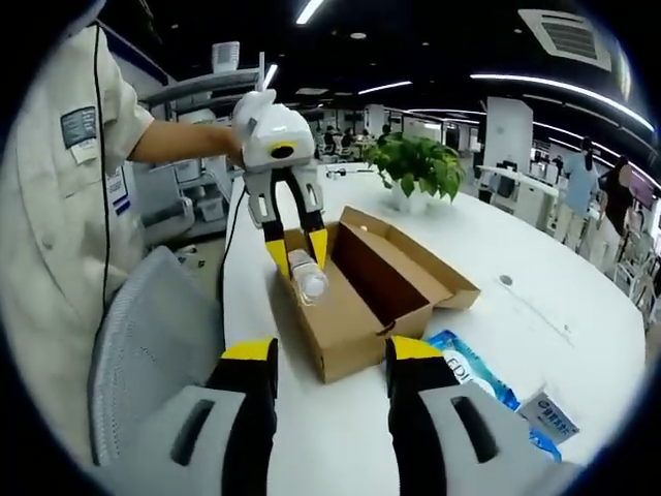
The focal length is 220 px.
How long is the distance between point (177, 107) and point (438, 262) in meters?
3.914

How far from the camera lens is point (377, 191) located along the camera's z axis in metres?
1.011

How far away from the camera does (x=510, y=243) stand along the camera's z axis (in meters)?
0.551

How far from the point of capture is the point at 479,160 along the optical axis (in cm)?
431.3

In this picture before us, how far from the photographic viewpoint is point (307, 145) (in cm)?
19.8

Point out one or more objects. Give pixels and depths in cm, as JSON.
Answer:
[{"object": "box", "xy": [356, 310], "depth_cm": 36.3}]

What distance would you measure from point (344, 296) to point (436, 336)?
186 mm

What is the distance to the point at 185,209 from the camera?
1713 millimetres

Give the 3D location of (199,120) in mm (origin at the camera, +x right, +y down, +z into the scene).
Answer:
(-2309, -2172, 2846)

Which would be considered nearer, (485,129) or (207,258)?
(207,258)

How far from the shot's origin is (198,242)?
2183mm

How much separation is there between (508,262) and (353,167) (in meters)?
1.377

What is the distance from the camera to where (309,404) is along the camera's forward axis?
21.8cm

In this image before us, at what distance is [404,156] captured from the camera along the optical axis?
633mm

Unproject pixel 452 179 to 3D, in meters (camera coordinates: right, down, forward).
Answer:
(0.407, -0.219, 0.628)

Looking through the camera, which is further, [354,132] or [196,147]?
[354,132]

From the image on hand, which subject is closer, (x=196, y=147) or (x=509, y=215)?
(x=196, y=147)

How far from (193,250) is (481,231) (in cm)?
237.7
